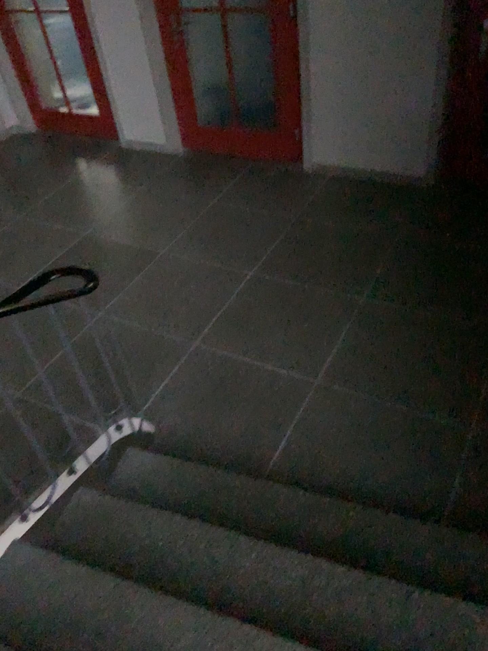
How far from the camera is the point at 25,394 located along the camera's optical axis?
281 centimetres

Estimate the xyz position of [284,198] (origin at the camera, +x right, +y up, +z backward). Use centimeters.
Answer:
(31, 90, -403)

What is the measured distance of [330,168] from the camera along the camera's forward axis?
4.20 metres

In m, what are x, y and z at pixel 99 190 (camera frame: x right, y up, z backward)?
(-1.18, 1.05, -4.45)

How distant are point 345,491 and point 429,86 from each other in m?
2.66

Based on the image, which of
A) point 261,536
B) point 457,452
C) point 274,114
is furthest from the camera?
point 274,114

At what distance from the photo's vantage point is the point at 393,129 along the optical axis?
3.76 meters

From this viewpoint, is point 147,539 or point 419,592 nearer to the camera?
point 419,592

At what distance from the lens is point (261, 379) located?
276cm

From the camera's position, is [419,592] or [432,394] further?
[432,394]

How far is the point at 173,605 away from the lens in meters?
1.55

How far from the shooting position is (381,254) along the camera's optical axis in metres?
3.41

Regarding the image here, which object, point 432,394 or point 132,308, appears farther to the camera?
point 132,308

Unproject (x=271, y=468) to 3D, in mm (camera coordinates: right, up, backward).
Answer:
(126, -648, -2348)

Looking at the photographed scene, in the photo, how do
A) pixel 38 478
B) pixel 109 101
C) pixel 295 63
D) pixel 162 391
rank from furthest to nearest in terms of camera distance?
pixel 109 101 > pixel 295 63 > pixel 162 391 > pixel 38 478

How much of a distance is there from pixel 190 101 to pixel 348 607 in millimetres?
4025

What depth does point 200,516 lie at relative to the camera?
2.06 meters

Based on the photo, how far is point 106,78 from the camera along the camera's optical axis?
184 inches

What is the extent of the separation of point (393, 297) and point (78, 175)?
3.01m

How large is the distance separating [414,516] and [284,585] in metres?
0.64

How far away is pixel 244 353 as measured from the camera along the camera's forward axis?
114 inches

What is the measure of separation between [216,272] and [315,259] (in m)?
0.64

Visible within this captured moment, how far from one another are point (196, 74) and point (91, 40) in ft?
3.06
